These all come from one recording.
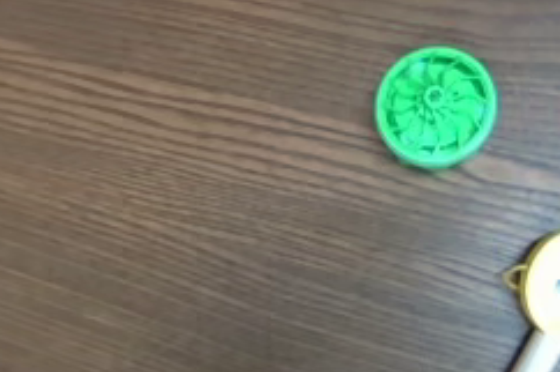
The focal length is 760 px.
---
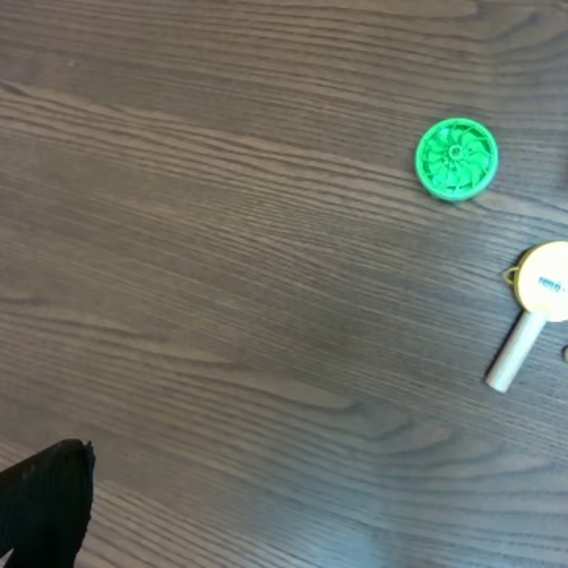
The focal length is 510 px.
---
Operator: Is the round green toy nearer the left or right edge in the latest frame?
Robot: right
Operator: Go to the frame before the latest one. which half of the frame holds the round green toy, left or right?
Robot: right
